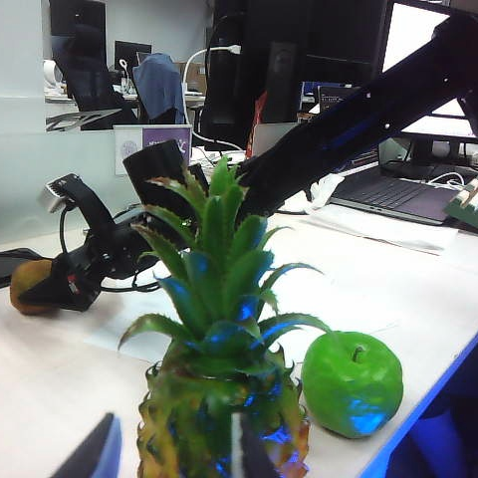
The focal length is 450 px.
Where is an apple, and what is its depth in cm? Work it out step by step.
Position in the image: (352, 373)
Edge pixels: (352, 332), (352, 437)
Apparent size = 437 − 332 = 105 px
Physical size ≈ 8.0 cm
Depth = focal length × physical size / apparent size = 450 × 8.0 / 105 = 34.3 cm
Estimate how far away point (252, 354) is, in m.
0.23
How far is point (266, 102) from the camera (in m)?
1.19
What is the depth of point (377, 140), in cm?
38.2
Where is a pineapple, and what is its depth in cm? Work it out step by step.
Position in the image: (218, 370)
Edge pixels: (138, 318), (316, 318)
Apparent size = 316 − 138 = 178 px
Physical size ≈ 8.9 cm
Depth = focal length × physical size / apparent size = 450 × 8.9 / 178 = 22.5 cm
